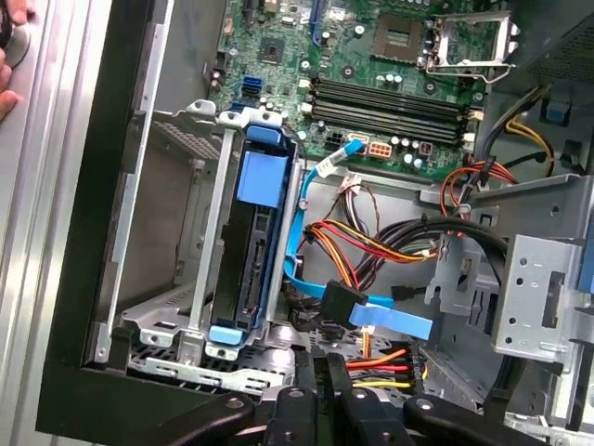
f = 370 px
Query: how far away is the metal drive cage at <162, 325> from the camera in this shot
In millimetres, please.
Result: 205mm
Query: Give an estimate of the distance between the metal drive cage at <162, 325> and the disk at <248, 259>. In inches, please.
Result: 2.5in
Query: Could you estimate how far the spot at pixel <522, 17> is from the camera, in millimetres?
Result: 301mm
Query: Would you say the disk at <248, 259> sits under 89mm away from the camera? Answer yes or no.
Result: no
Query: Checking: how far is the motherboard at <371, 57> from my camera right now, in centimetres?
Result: 32.9cm
